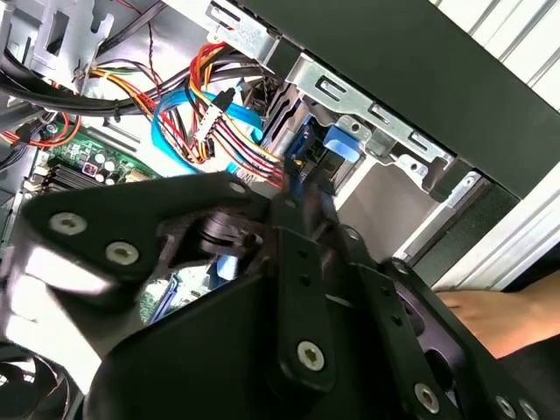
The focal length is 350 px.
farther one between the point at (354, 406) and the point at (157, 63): The point at (157, 63).
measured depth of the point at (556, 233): 39.4 centimetres.
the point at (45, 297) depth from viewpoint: 6.5 centimetres.
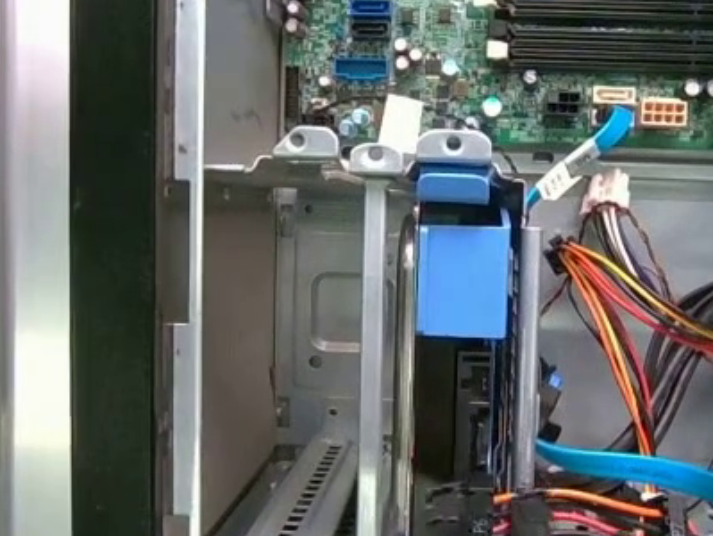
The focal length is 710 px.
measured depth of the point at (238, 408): 27.0 centimetres.
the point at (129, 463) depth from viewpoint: 16.3 centimetres.
